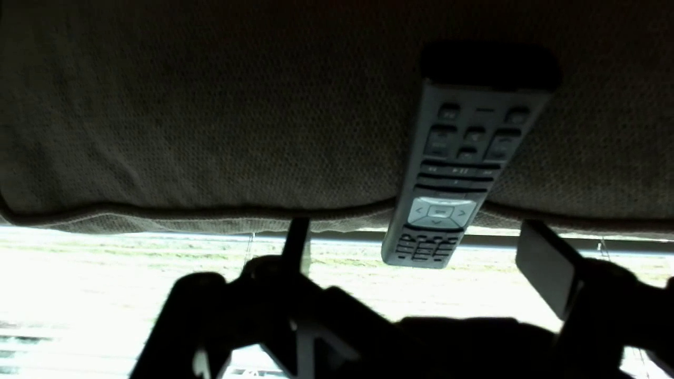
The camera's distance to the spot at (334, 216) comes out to 0.256m.
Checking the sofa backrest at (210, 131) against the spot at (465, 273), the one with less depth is the sofa backrest at (210, 131).
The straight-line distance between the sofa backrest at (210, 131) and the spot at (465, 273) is 0.504m.
